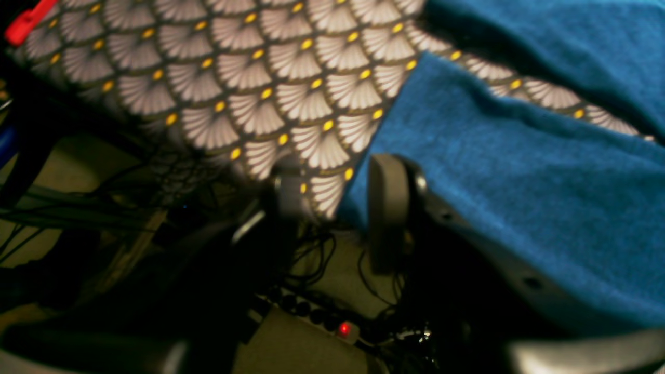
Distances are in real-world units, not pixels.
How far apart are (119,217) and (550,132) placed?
869mm

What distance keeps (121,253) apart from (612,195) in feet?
3.28

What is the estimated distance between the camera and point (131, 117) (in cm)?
15.3

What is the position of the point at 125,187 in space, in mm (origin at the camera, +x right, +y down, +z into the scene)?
(-666, -8, 881)

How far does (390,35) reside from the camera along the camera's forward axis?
173mm

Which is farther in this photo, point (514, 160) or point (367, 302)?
point (367, 302)

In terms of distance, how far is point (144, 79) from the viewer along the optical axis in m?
0.16

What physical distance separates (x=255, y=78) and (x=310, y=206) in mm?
81

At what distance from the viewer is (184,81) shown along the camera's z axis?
0.518 feet

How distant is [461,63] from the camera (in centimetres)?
17.1

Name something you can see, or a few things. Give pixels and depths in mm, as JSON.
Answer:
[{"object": "T-shirt", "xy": [519, 181], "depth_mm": 151}, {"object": "cloth", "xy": [259, 78], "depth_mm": 161}]

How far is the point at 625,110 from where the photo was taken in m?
0.17

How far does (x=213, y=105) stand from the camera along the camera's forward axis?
15.5 centimetres

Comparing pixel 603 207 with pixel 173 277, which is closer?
pixel 173 277

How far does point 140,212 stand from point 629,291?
0.94 meters

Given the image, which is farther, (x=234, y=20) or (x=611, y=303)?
(x=234, y=20)

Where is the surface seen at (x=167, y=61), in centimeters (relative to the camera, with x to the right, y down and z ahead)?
(-9.7, -7.3, 16.0)

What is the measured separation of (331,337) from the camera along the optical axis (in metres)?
0.81
